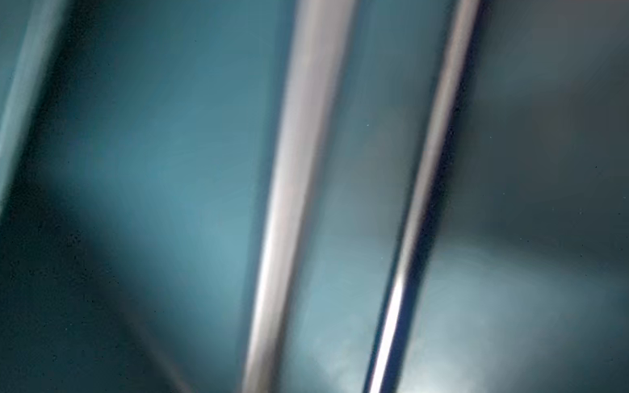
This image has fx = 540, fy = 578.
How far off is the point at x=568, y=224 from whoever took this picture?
0.118 m

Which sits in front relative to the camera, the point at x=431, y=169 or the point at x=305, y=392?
the point at x=431, y=169

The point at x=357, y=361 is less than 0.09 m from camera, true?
no

